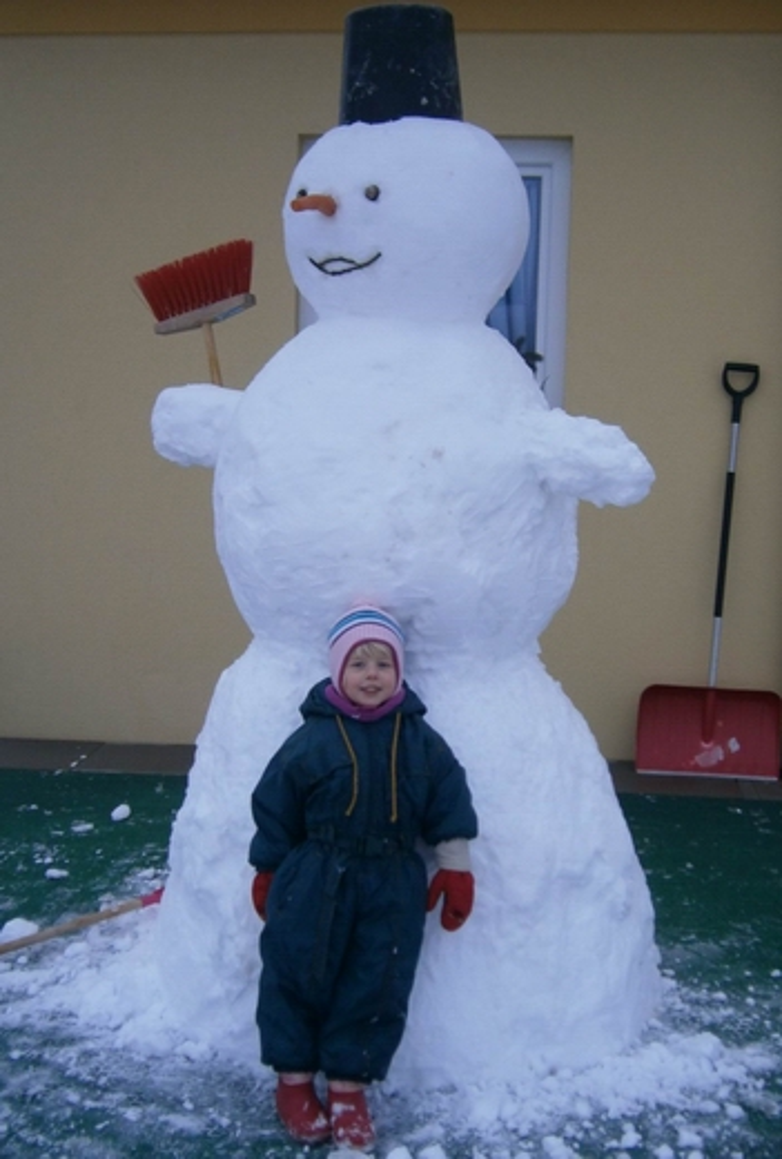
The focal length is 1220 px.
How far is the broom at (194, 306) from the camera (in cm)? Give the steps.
Endpoints: (219, 244), (219, 385)
True size ≈ 34.1 cm
Size in the image = 385 - 244 = 141 px
Distance = focal length · true size / size in the image = 1220 · 34.1 / 141 = 295.0 cm
